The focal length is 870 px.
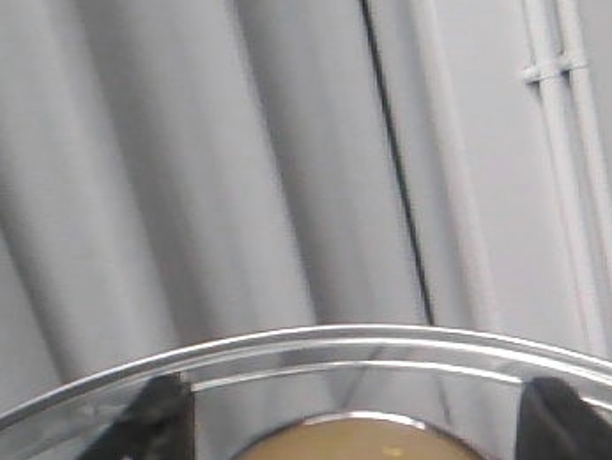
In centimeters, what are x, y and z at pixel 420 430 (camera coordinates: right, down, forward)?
(1.5, 2.6, 11.1)

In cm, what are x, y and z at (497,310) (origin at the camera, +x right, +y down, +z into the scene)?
(18.1, 7.6, 81.1)

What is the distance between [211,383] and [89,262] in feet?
1.198

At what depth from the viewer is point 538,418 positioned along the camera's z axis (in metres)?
0.099

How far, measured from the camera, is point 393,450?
4.25 inches

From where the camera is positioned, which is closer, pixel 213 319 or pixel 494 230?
pixel 213 319

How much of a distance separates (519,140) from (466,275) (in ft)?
0.454

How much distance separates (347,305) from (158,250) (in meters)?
0.191

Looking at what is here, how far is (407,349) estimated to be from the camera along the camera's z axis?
0.767 ft

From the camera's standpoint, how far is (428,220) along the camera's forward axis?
77.4 centimetres

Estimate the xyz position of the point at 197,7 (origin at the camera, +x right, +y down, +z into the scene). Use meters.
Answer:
(-0.076, -0.156, 0.620)

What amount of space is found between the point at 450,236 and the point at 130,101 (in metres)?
0.322

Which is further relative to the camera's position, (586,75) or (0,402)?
(586,75)

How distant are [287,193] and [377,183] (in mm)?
82

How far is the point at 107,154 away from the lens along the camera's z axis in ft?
1.865

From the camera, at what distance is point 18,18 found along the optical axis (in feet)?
1.772

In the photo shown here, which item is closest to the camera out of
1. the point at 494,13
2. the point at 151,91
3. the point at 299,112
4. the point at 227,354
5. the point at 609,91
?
the point at 227,354

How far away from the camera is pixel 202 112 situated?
64.0 cm

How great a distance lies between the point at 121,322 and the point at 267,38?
9.84 inches

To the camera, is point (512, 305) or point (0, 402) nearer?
point (0, 402)

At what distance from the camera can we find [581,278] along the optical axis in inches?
34.32

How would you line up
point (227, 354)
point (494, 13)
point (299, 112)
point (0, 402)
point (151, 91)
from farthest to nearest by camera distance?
point (494, 13)
point (299, 112)
point (151, 91)
point (0, 402)
point (227, 354)

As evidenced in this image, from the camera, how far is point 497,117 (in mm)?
797
